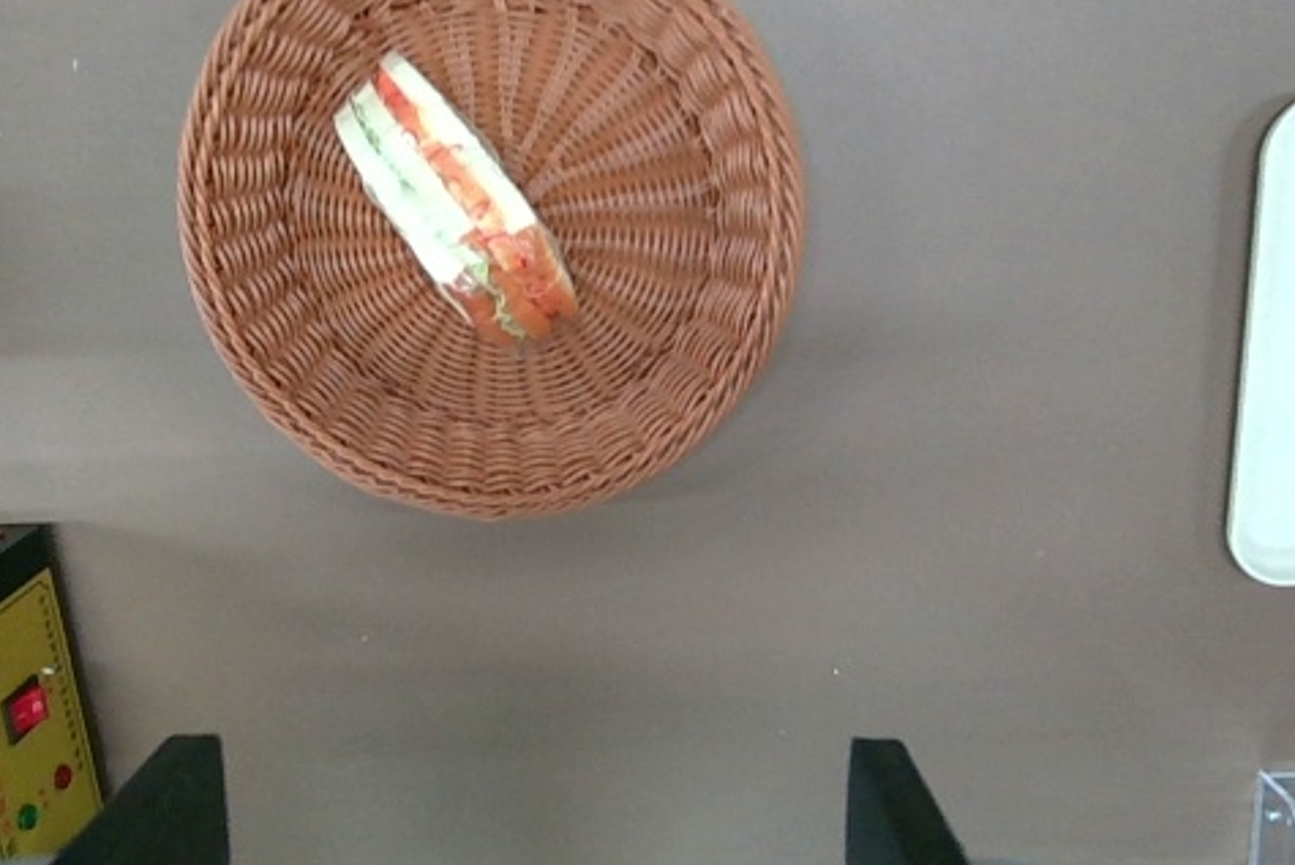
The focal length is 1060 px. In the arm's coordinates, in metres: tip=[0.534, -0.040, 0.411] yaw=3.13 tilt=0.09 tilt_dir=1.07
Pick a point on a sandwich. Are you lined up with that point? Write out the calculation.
Sandwich: pixel (453, 200)
Where the gripper would land: (629, 326)
Gap right in the image ≈ -0.071 m
Gap up in the image ≈ 0.069 m
Image right, in the arm's axes = (cos(yaw), sin(yaw)) = (cos(3.13), sin(3.13)) = (-1.000, 0.012)
Image up, in the arm's axes = (-sin(yaw), cos(yaw)) = (-0.012, -1.000)
Move = gap right × image right + gap up × image up = -0.071 × (-1.000, 0.012) + 0.069 × (-0.012, -1.000) = (0.070, -0.070) m
Goal = tip + move = (0.534, -0.040) + (0.070, -0.070) = (0.604, -0.110) m
Distance to move = √(0.070² + (-0.070)²) = 0.099 m
Lined up (within 0.02 m)? 0.099 ≥ 0.02, so no
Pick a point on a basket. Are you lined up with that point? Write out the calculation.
Basket: pixel (655, 282)
Where the gripper would land: (629, 326)
Gap right in the image ≈ 0.014 m
Gap up in the image ≈ 0.022 m
Image right, in the arm's axes = (cos(yaw), sin(yaw)) = (cos(3.13), sin(3.13)) = (-1.000, 0.012)
Image up, in the arm's axes = (-sin(yaw), cos(yaw)) = (-0.012, -1.000)
Move = gap right × image right + gap up × image up = 0.014 × (-1.000, 0.012) + 0.022 × (-0.012, -1.000) = (-0.014, -0.022) m
Goal = tip + move = (0.534, -0.040) + (-0.014, -0.022) = (0.520, -0.062) m
Distance to move = √((-0.014)² + (-0.022)²) = 0.026 m
Lined up (within 0.02 m)? 0.026 ≥ 0.02, so no
